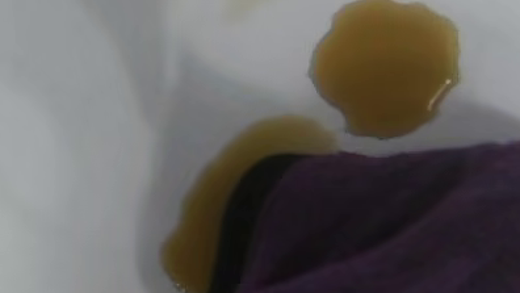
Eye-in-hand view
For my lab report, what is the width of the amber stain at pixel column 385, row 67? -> About 3 centimeters
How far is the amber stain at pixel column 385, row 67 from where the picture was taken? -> About 16 centimeters
